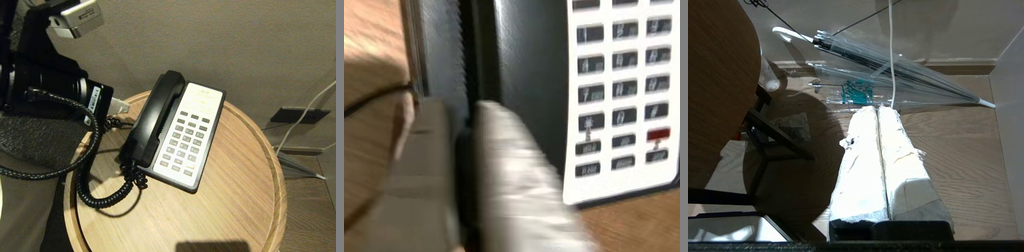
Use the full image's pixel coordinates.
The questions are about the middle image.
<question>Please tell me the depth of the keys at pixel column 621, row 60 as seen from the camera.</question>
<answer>Around 207 millimetres.</answer>
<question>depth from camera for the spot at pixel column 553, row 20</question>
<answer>Around 175 millimetres.</answer>
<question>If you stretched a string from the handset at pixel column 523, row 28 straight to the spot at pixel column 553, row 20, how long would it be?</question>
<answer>Around 15 millimetres.</answer>
